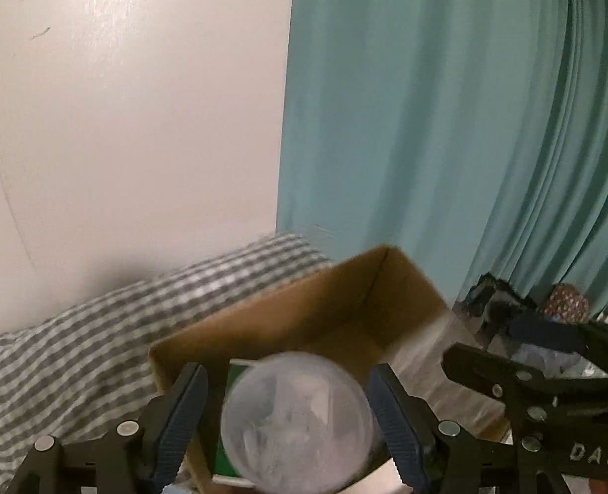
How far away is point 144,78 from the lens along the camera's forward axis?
0.803ft

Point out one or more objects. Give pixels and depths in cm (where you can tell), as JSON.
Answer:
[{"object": "open cardboard box", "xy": [328, 298], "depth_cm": 28.4}, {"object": "teal curtain", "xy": [472, 124], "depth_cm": 63.5}, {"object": "white wall", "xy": [125, 124], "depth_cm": 25.9}, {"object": "bedspread", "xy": [26, 387]}, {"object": "clear round plastic container", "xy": [296, 427]}]

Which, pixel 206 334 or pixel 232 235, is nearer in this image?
pixel 206 334

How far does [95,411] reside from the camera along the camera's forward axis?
0.743 feet

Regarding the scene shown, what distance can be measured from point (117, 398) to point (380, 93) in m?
0.573

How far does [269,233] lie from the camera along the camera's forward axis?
460 millimetres

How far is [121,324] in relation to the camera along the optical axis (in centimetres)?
29.1

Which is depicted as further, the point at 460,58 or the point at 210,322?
the point at 460,58

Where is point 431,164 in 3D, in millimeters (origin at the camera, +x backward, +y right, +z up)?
(-639, 289, 194)

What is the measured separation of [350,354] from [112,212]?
1.027ft

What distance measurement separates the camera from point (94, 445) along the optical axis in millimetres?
52

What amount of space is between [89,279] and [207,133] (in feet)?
0.760

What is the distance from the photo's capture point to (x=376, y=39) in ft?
1.320

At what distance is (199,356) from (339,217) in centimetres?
41.6

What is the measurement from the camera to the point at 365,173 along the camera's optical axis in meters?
0.557

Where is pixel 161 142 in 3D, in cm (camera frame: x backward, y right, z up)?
(-29.5, -15.2, 11.9)

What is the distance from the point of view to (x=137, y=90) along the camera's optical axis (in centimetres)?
24.7

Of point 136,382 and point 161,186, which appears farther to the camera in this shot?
point 161,186
